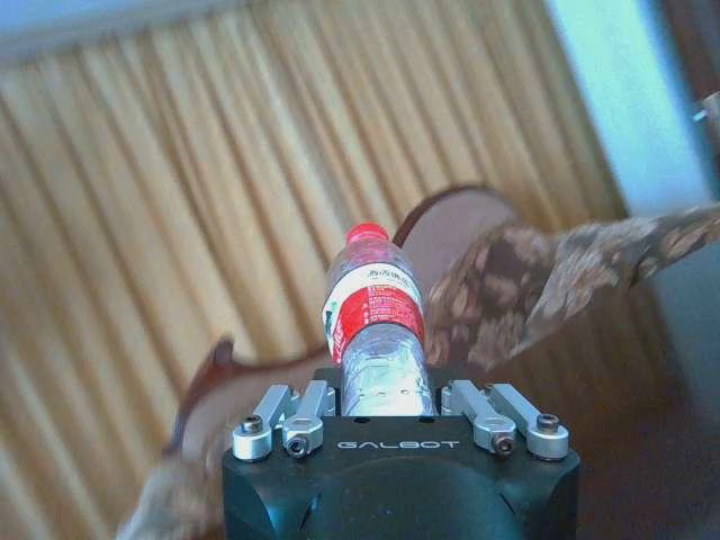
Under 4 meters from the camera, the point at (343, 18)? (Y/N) Y
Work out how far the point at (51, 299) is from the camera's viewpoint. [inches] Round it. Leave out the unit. 76
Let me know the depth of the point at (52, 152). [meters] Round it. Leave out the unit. 1.95
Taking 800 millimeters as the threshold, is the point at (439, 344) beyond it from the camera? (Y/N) Y
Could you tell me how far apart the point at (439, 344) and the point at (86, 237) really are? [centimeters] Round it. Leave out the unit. 162
